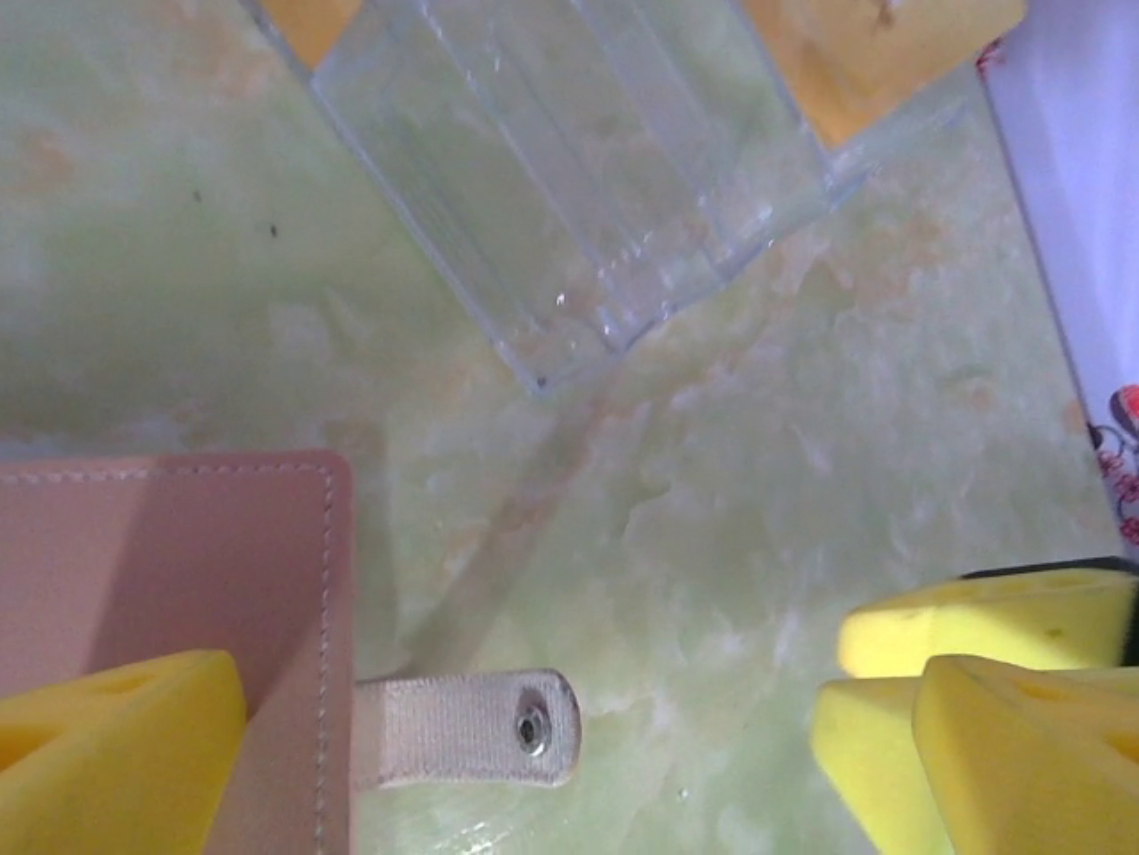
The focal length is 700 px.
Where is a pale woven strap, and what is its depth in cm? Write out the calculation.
Location: (413, 749)
Edge pixels: (465, 675), (467, 780)
Size in pixels = √((467 − 465)² + (780 − 675)²) = 105 px
Physical size ≈ 1.9 cm
Depth = focal length × physical size / size in pixels = 700 × 1.9 / 105 = 12.7 cm
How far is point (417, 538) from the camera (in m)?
0.167
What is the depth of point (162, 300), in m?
0.145
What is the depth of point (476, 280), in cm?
19.4
